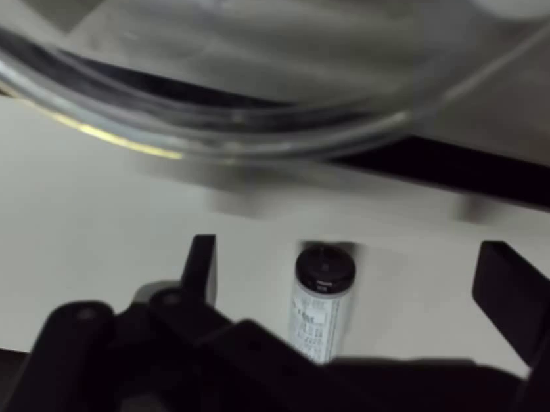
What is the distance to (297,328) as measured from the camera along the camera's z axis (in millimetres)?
207

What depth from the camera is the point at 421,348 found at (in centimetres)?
25.0

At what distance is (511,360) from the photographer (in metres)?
0.256

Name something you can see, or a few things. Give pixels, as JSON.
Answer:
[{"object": "bowl", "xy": [203, 150]}]

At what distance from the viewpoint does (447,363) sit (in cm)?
10.0

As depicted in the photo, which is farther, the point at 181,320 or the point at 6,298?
the point at 6,298

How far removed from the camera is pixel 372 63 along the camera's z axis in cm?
15.4

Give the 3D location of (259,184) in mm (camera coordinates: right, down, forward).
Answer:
(-6, -8, 183)

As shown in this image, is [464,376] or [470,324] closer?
[464,376]

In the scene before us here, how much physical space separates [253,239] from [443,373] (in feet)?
0.377

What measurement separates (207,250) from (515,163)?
0.118 metres

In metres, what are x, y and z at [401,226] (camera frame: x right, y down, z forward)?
(0.051, 0.008, 0.197)

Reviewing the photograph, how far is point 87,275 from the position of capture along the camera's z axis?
21.4 centimetres

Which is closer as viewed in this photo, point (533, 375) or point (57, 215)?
point (533, 375)

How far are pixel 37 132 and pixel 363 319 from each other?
0.165 m

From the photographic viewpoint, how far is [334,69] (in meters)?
0.155

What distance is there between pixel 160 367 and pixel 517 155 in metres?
0.142

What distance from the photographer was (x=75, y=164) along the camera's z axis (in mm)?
176
